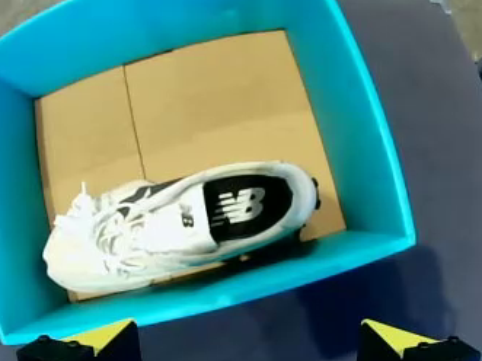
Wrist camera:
Give me the width of the sneaker, please. Give it in millimeters. Tell me briefly.
71 mm or so.
Now find how far the sneaker seen at <144, 233> is from the box seen at <182, 111>. Give it in millimeters. Answer in a sentence.
I'd say 168 mm.
Tell me the distance from the viewpoint to the sneaker. Give it in millimeters. Tell me briefly.
242 mm.
